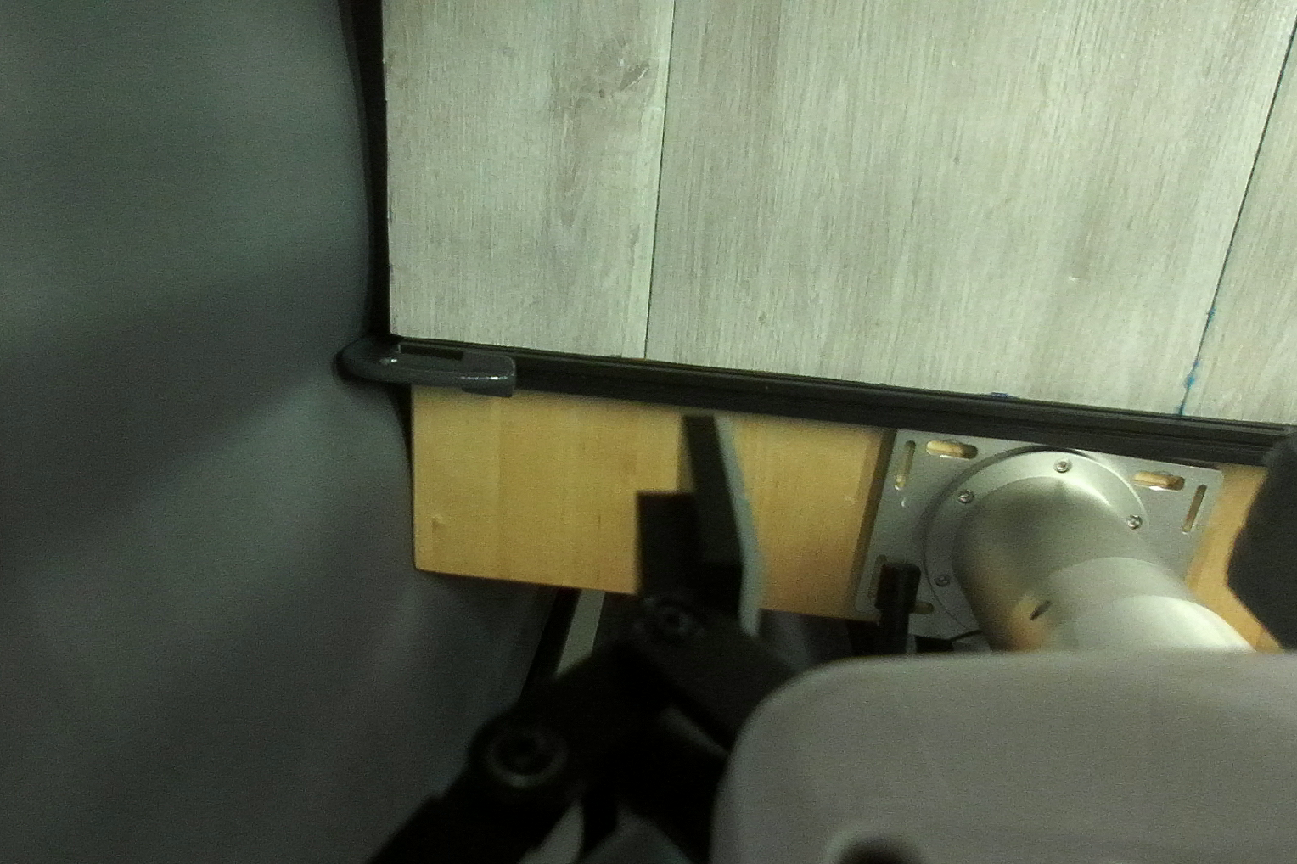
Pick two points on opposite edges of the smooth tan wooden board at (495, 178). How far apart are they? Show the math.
True size: about 15.4 cm
Opposite edges: (388, 178), (657, 178)
Size in the image = 657 - 388 = 269 px
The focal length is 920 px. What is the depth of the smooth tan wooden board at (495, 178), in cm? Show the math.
Depth = focal length * true size / size in the image = 920 * 15.4 / 269 = 52.7 cm
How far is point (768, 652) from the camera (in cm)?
10.1
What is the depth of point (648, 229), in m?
0.518
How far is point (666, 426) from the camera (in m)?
0.557
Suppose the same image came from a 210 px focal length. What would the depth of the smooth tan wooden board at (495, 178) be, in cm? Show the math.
Depth = focal length * true size / size in the image = 210 * 15.4 / 269 = 12.0 cm
